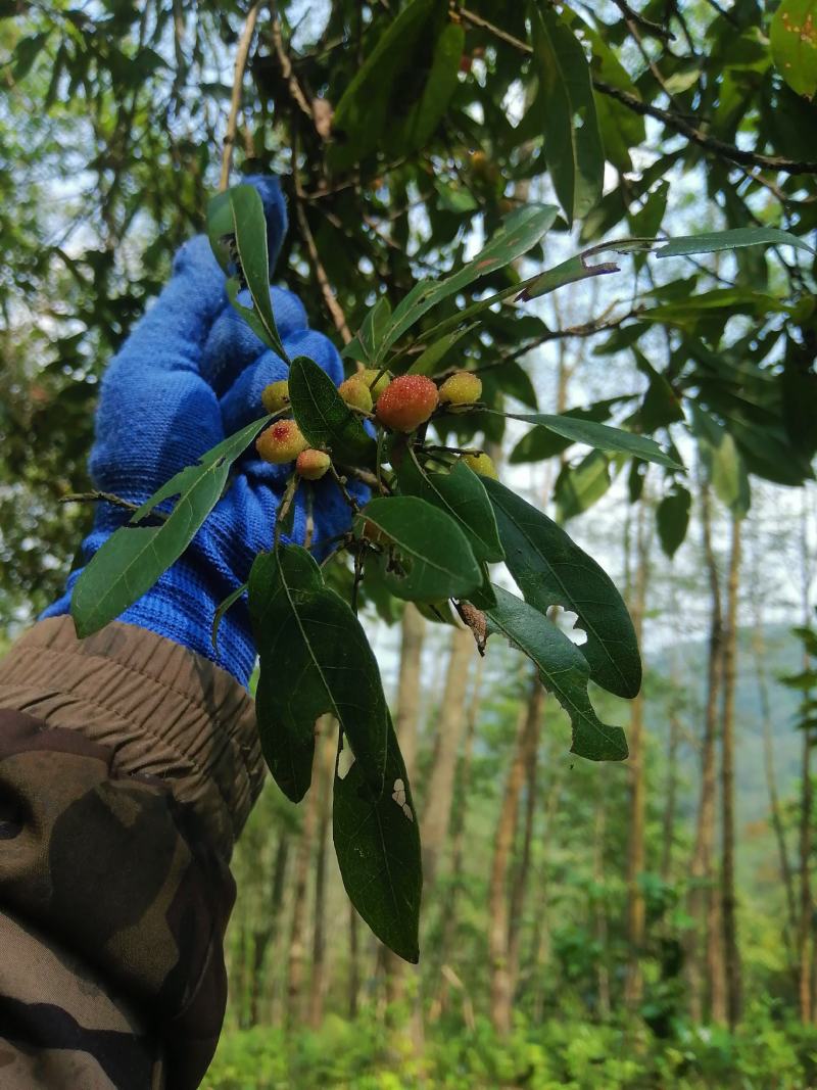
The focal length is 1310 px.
How wide does the blue knitted glove at (x=182, y=422) measure (inches)? Reply in plain English.
The estimated width of the blue knitted glove at (x=182, y=422) is 3.7 inches.
width of the insect-chewed leaf at (x=313, y=671) (inches)? Reply in plain English.
Measured across, the insect-chewed leaf at (x=313, y=671) comes to 1.4 inches.
I want to know how far the insect-chewed leaf at (x=313, y=671) is from the cluster of small fruit at (x=374, y=406). (Unit: inches) Reply in plain English.
The direct distance between the insect-chewed leaf at (x=313, y=671) and the cluster of small fruit at (x=374, y=406) works out to 3.7 inches.
In this image, which is closer: the cluster of small fruit at (x=374, y=406) or the thin twig at (x=316, y=258)? Reply in plain English.
Looking at the cluster of small fruit at (x=374, y=406) and the thin twig at (x=316, y=258), what sits nearer the lens is the cluster of small fruit.
What is the Euclidean distance between the blue knitted glove at (x=182, y=422) and the thin twig at (x=316, y=258) (inches)? Reply in plain English.
The distance separating the blue knitted glove at (x=182, y=422) and the thin twig at (x=316, y=258) is roughly 6.4 inches.
Can u tell how long the cluster of small fruit at (x=374, y=406) is
(Unit: inches) Reply in plain English.
The length of the cluster of small fruit at (x=374, y=406) is about 2.9 inches.
